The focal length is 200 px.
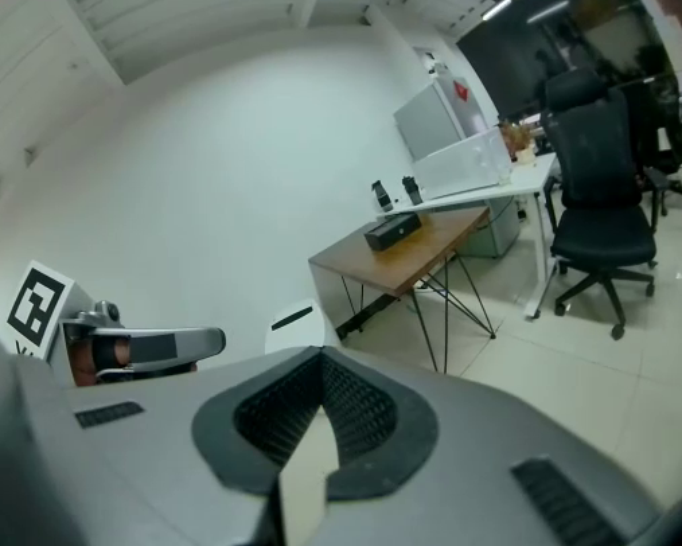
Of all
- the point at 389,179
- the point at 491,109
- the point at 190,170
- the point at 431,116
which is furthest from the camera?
the point at 491,109

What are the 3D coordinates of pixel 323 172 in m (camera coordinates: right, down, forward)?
(-0.124, -0.752, 1.409)

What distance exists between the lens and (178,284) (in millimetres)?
1131

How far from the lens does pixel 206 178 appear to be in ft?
3.604

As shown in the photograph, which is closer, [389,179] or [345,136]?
[345,136]

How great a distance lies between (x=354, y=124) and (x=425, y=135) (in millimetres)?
597

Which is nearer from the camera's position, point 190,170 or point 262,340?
point 190,170

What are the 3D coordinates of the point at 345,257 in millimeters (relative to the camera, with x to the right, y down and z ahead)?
(23, -82, 1086)

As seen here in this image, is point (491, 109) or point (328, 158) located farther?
point (491, 109)

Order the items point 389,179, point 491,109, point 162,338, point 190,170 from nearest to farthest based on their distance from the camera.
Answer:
1. point 162,338
2. point 190,170
3. point 389,179
4. point 491,109

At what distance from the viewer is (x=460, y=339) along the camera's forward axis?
1.129m

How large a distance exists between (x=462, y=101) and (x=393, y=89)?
789 mm

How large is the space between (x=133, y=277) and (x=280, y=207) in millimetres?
1161

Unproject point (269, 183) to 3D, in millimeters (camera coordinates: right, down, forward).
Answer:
(-492, -620, 1272)

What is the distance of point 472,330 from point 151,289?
2.098 m

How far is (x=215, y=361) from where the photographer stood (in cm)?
129.8

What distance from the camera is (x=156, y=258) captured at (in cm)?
104.8

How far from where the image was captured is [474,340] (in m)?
1.071

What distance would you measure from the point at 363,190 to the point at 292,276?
88.8 centimetres

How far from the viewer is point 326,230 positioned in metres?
1.487

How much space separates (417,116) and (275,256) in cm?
156.6

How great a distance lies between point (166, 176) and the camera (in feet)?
3.225

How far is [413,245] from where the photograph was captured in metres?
0.785
